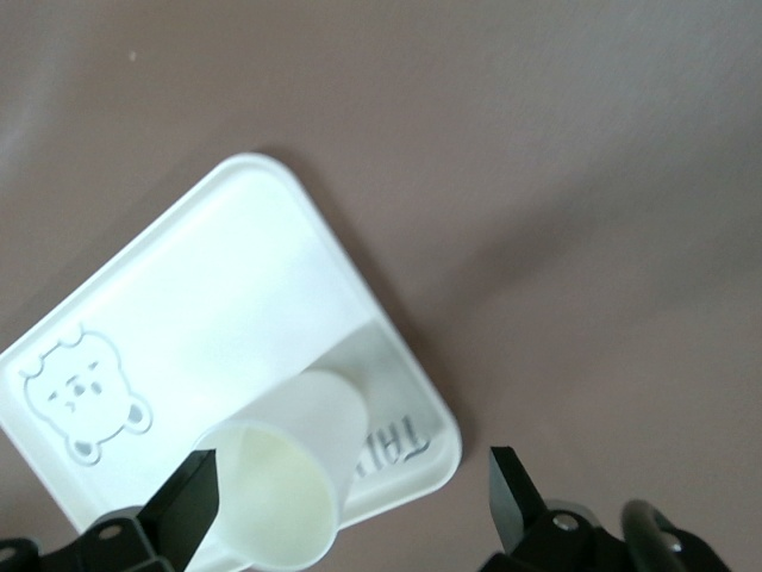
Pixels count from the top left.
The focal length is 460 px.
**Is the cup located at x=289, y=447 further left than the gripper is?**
Yes.

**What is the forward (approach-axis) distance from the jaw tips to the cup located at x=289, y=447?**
The cup located at x=289, y=447 is 4.7 centimeters ahead.

